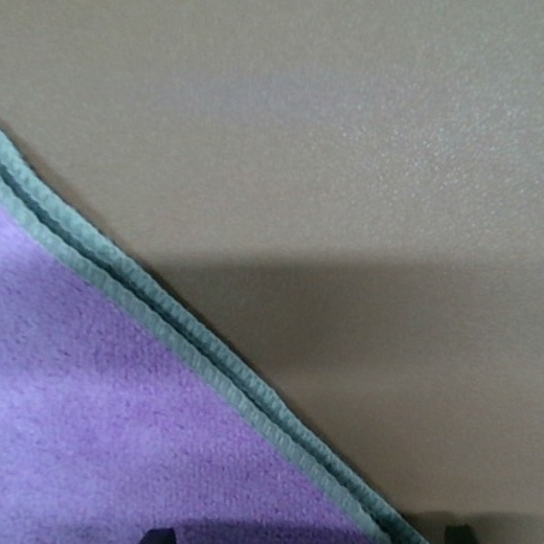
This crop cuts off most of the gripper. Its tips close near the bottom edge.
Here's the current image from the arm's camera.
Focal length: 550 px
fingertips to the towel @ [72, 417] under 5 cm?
no
